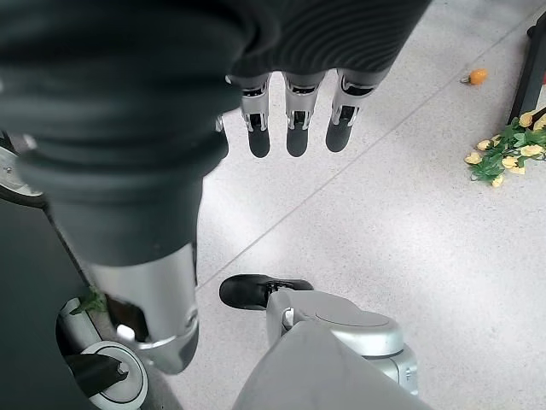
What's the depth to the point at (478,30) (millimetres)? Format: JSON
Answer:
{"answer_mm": 618}
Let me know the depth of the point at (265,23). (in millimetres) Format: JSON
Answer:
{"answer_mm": 63}
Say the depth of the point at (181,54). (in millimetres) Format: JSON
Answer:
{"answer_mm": 47}
